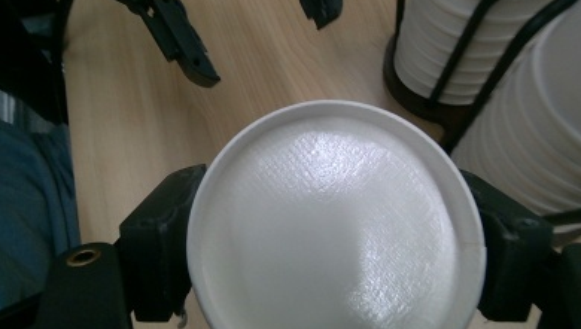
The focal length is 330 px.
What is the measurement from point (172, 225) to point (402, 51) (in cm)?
22.6

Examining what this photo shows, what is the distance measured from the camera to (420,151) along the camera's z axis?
0.08 m

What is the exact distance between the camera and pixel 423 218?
0.08m

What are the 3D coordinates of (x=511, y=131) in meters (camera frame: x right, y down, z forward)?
(0.104, -0.015, 0.151)

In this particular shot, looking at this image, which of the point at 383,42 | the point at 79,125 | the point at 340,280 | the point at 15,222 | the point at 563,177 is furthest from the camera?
the point at 79,125

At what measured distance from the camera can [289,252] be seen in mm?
77

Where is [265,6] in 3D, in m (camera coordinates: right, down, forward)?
(-0.025, -0.161, 0.331)

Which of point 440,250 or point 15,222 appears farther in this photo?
point 15,222

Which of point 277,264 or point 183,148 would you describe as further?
point 183,148

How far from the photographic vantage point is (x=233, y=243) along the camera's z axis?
0.254 ft

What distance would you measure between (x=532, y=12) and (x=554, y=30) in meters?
0.05

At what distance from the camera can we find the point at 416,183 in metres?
0.08

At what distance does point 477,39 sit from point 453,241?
15.5cm

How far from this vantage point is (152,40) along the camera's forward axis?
341 millimetres

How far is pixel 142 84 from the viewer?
0.32 m

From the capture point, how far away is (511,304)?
72mm

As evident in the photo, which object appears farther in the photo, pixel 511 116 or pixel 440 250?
pixel 511 116

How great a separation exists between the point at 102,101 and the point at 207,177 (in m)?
0.31

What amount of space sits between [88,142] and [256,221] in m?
0.30

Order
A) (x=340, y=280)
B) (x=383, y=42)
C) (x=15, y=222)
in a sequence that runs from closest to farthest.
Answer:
(x=340, y=280) → (x=15, y=222) → (x=383, y=42)

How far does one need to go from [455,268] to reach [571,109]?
9.0cm

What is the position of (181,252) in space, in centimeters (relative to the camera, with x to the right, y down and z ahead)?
(-2.5, 2.0, 7.4)

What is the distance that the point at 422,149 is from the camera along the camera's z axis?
0.08 meters
